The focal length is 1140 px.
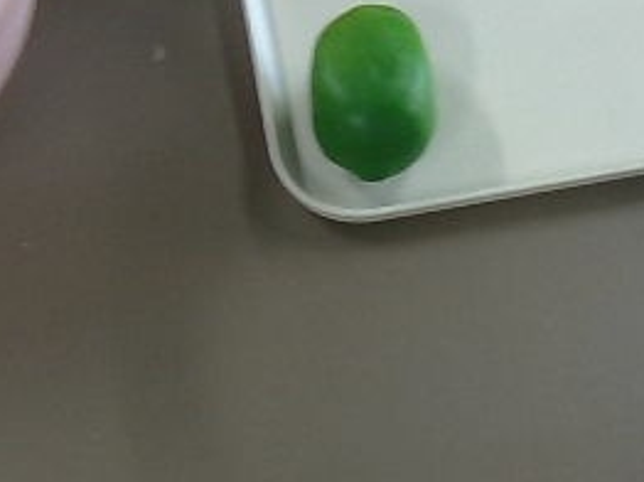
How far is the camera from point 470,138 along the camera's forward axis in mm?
470

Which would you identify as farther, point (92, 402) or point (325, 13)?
point (325, 13)

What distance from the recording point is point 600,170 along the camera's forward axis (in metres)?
0.455

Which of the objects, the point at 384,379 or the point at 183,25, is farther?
the point at 183,25

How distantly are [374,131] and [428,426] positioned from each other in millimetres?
111

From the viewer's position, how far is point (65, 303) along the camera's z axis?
438mm

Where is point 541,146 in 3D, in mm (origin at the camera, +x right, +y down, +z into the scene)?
(90, -39, 469)

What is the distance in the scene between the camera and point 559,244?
451 millimetres

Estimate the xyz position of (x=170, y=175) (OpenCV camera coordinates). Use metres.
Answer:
(-0.059, -0.025, 0.463)

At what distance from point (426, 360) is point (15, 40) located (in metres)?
0.183

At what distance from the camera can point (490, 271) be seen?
44.6cm

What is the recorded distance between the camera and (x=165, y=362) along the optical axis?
1.402 feet

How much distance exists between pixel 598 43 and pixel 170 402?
0.774 feet

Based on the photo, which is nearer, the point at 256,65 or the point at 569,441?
the point at 569,441

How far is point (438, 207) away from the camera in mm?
450

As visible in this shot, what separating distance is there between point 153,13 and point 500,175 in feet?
0.524

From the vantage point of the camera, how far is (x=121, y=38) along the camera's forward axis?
491 millimetres

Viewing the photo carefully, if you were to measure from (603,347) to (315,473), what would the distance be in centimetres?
12.1

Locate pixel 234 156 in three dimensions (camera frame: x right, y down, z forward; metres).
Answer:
(-0.034, -0.033, 0.467)

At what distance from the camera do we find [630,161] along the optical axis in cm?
46.6

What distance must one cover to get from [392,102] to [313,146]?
0.163 feet
